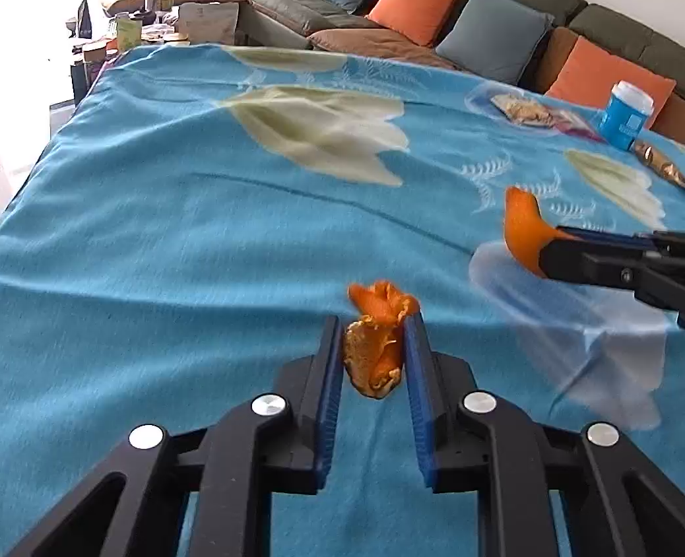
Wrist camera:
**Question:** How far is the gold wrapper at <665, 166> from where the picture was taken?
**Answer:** The gold wrapper at <665, 166> sits about 36 cm away.

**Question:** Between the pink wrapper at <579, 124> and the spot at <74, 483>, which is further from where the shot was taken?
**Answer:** The pink wrapper at <579, 124> is the farther one.

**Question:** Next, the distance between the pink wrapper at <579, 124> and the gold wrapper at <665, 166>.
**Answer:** Somewhere around 13 cm.

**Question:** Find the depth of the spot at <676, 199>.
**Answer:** Looks like 34 cm.

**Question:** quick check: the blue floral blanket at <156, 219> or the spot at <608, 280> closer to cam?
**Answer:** The closer one is the spot at <608, 280>.

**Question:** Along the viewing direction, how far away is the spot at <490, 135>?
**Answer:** It's roughly 33 cm from the lens.

